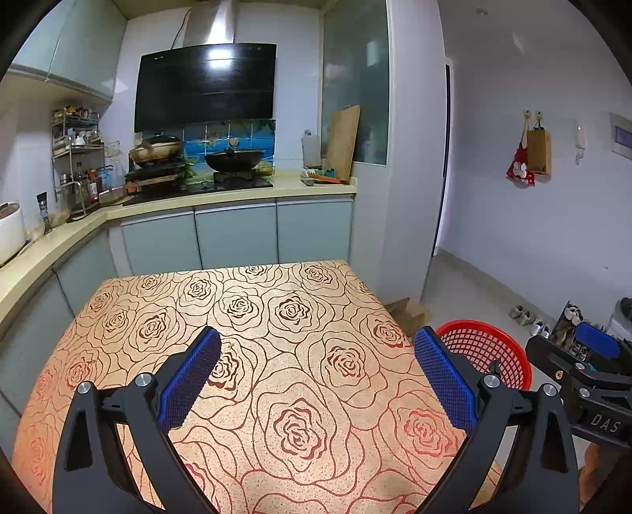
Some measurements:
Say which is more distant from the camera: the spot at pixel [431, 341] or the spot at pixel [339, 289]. The farther one is the spot at pixel [339, 289].
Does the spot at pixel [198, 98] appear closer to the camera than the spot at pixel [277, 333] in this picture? No
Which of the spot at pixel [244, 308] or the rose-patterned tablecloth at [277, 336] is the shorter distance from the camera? That would be the rose-patterned tablecloth at [277, 336].
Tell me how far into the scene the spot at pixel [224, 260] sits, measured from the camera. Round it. Depth: 41 in.
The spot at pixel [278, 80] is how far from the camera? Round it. Depth: 48 in.
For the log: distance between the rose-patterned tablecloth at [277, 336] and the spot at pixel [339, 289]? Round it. I get 7 in.
